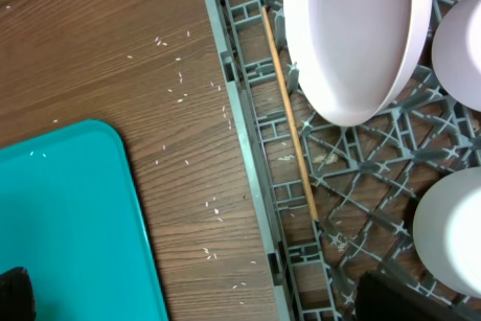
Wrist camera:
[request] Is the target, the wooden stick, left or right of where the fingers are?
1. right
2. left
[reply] 1. right
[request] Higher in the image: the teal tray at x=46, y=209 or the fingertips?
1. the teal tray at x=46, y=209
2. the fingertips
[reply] 1. the teal tray at x=46, y=209
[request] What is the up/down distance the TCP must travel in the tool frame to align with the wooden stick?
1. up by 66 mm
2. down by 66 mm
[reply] 1. up by 66 mm
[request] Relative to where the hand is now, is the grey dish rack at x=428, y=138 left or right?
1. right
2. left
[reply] 1. right
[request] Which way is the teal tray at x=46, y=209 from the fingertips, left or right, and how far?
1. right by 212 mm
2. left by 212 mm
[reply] 2. left by 212 mm
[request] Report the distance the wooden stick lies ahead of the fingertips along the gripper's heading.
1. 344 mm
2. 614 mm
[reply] 1. 344 mm
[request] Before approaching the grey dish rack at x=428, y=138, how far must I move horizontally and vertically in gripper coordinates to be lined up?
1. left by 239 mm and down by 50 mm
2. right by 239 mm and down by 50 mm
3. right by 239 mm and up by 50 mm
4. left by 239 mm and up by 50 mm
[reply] 2. right by 239 mm and down by 50 mm
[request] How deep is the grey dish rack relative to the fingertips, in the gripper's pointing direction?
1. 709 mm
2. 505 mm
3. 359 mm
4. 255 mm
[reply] 4. 255 mm
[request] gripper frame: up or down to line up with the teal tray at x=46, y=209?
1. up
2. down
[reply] 2. down
